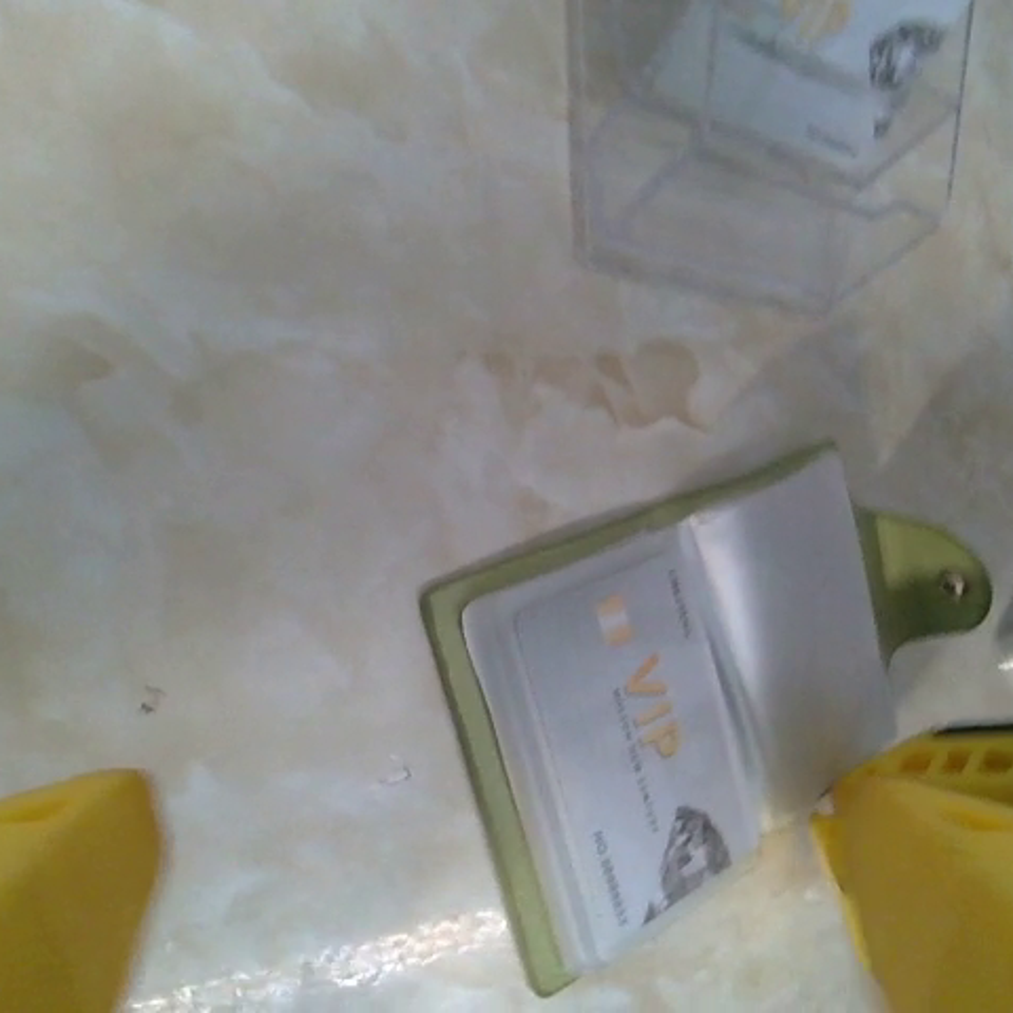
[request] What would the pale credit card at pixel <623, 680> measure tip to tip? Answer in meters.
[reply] Approximately 0.089 meters.
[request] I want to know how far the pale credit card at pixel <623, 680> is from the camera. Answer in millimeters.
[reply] 210 millimeters from the camera.
